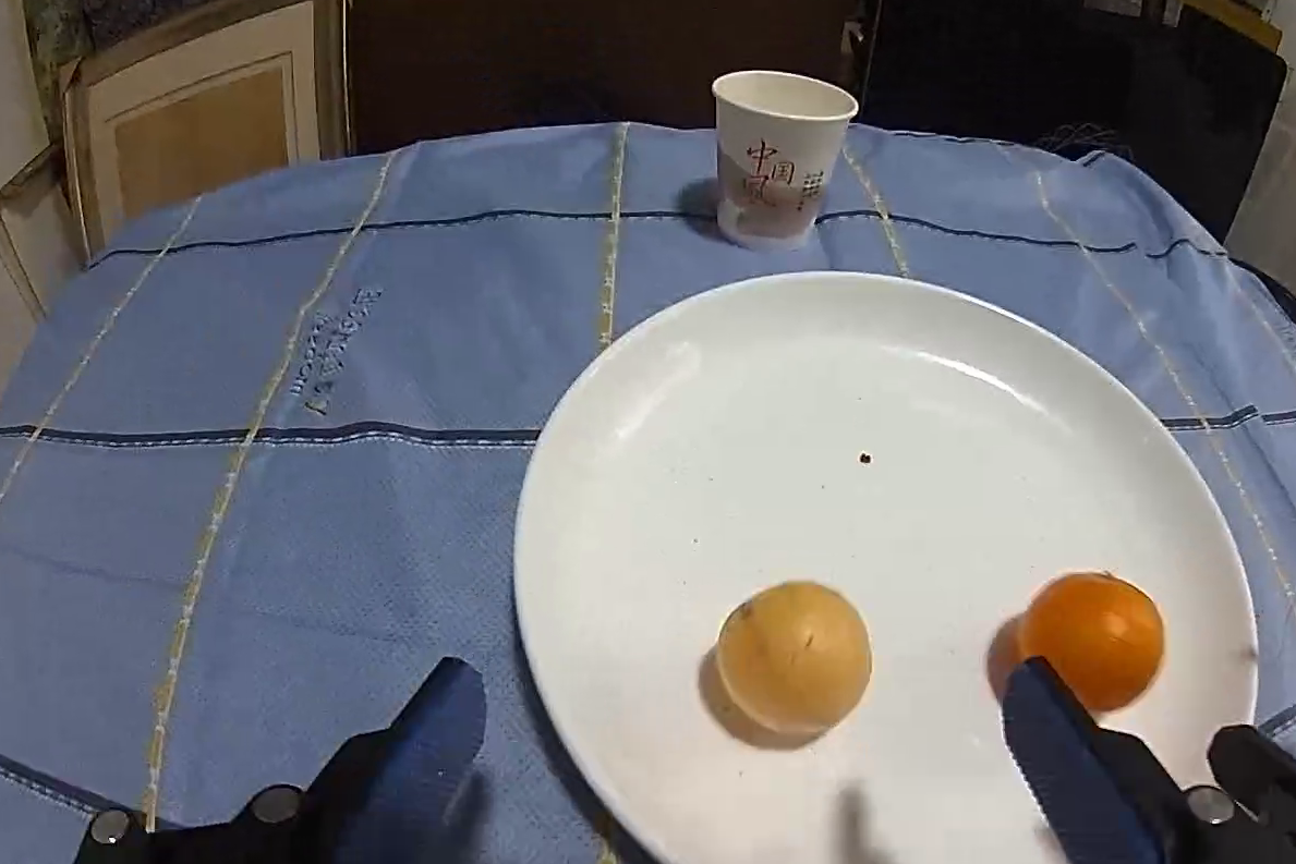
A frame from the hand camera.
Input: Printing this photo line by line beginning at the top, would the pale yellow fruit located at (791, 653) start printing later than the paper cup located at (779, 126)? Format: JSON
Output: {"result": "yes"}
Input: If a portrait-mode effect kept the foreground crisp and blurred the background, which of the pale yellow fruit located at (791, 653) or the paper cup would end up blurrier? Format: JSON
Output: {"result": "the paper cup"}
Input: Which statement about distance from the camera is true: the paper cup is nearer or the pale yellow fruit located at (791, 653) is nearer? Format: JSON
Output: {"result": "the pale yellow fruit is nearer"}
